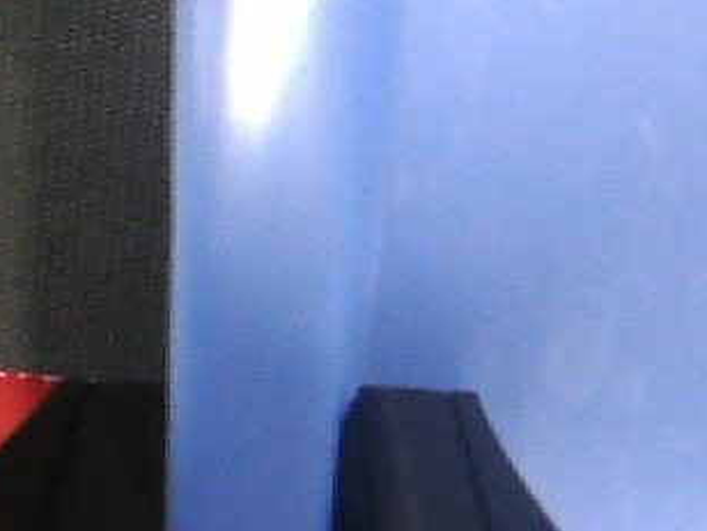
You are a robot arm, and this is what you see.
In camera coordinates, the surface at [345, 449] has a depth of 10.6 cm.
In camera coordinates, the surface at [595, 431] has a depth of 13.2 cm.
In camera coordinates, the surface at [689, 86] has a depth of 12.0 cm.
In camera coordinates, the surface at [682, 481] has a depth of 13.5 cm.
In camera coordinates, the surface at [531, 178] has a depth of 12.2 cm.
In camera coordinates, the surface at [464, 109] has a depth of 11.9 cm.
